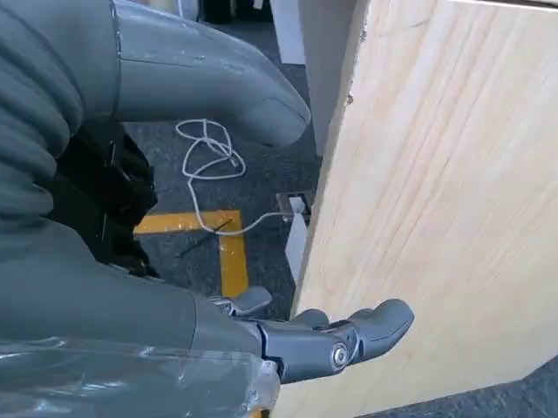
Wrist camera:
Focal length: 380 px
Is the surface at (410, 28) nearer to the camera than the surface at (541, 225), or the other way round?
(A) the surface at (541, 225) (B) the surface at (410, 28)
Answer:
B
Give me the range from the camera to the surface at (331, 275).
(A) 34.1 cm (B) 147.4 cm (C) 306.4 cm (D) 70.9 cm
Answer:
A
Looking at this photo, is the surface at (329, 97) or the surface at (394, 257) farther from where the picture was taken?
(A) the surface at (329, 97) (B) the surface at (394, 257)
Answer:
A
what is distance of the surface at (268, 266) to the camera
(A) 98.4 cm (B) 50.9 cm
Answer:
A
Is the gap between the camera and the surface at (135, 166) smaller than 20 cm?
(A) Yes (B) No
Answer:
B
